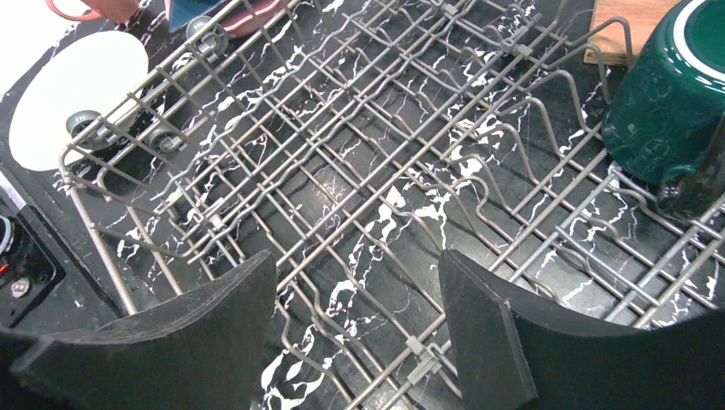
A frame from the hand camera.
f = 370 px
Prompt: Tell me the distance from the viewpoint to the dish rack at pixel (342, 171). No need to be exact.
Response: roughly 0.32 meters

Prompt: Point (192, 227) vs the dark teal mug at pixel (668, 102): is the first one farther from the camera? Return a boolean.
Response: true

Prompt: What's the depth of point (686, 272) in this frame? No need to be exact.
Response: roughly 0.22 meters

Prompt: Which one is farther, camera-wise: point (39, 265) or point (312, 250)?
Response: point (39, 265)

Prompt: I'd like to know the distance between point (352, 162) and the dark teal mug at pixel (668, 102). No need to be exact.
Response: roughly 0.22 meters

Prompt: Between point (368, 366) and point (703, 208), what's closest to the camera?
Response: point (703, 208)

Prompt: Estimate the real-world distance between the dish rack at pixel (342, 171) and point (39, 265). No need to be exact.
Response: roughly 0.33 meters

